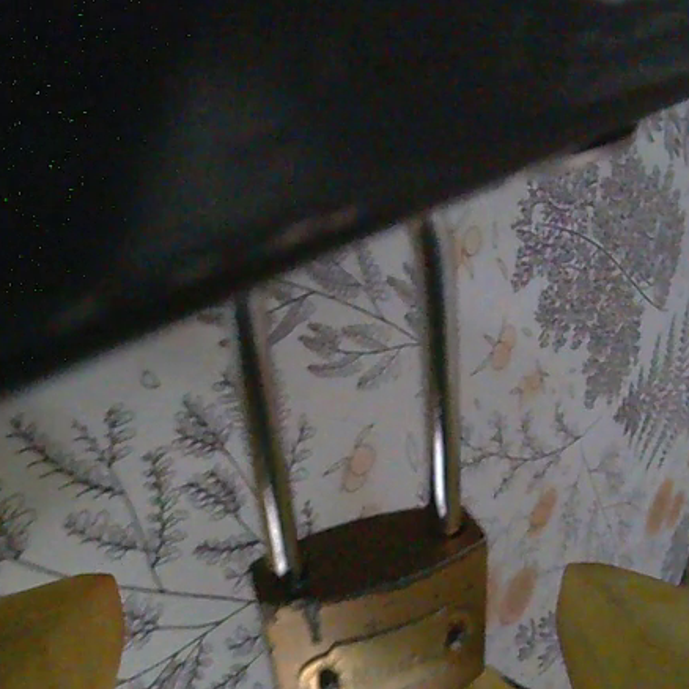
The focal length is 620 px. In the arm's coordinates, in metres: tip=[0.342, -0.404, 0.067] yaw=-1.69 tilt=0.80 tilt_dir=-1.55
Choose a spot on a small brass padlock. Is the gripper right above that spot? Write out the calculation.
Small brass padlock: at (378, 626)
Where the gripper would land: (339, 599)
Error right in the picture ≈ -0.002 m
Error up in the picture ≈ 0.004 m
Picture right, in the arm's axes = (cos(yaw), sin(yaw)) = (cos(-1.69), sin(-1.69)) = (-0.119, -0.993)
Picture up, in the arm's axes = (-sin(yaw), cos(yaw)) = (0.993, -0.119)
Move = error right × picture right + error up × picture up = -0.002 × (-0.119, -0.993) + 0.004 × (0.993, -0.119) = (0.004, 0.002) m
Target = tip + move = (0.342, -0.404) + (0.004, 0.002) = (0.346, -0.402) m
Distance to move = √(0.004² + 0.002²) = 0.004 m
Lined up (within 0.02 m)? 0.004 < 0.02, so yes
